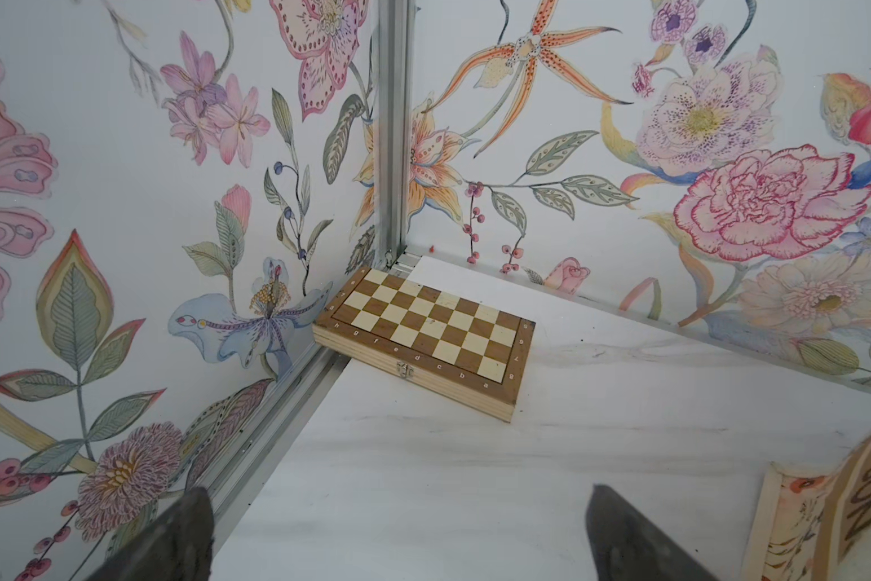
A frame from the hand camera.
In the pointing direction, the distance still to close between the jaws and the folded wooden chessboard seen at <428, 334> is thirty-one centimetres.
The TCP must translate sideways to align with the folded wooden chessboard seen at <428, 334>, by three centimetres to the right.
